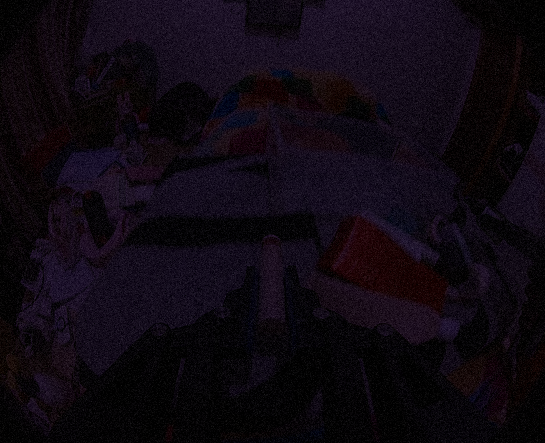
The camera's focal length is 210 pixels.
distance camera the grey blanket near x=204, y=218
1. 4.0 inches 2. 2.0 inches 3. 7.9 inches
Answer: 3
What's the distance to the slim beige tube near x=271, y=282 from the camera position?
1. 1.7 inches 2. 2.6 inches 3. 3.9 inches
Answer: 3
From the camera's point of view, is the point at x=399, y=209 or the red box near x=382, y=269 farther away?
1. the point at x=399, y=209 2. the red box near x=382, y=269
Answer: 1
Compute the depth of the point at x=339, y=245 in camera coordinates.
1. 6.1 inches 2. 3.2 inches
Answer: 1
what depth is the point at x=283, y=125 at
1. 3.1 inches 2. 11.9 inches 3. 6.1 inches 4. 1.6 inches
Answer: 2
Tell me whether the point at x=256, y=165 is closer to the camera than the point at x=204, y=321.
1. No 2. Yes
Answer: 1
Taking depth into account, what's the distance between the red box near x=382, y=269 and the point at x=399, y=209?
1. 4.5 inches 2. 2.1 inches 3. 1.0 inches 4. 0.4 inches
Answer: 1
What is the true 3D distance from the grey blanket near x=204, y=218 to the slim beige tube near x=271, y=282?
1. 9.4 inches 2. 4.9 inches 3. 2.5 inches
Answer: 2
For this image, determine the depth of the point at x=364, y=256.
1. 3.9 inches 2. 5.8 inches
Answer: 2
